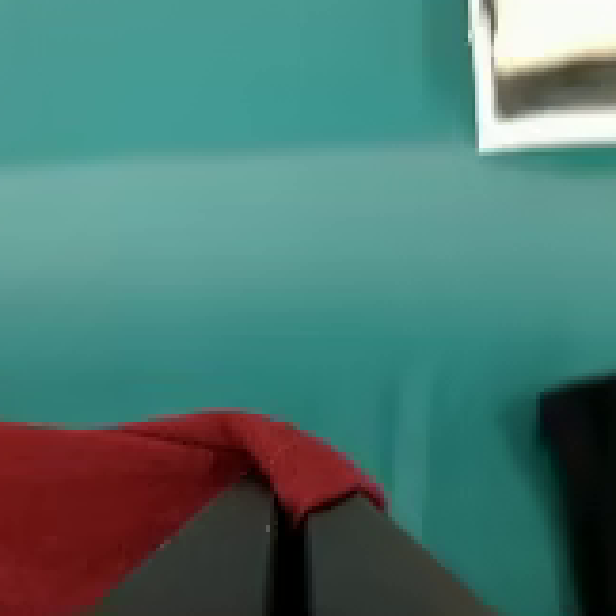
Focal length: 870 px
depth at point (112, 188):
70cm
est. distance point (260, 302) to point (112, 188):
16cm
camera depth of point (366, 108):
73cm
measured depth of point (344, 115):
73cm
viewer distance to point (119, 211):
69cm
greater camera distance (point (370, 313), point (366, 545)):
Point (370, 313)
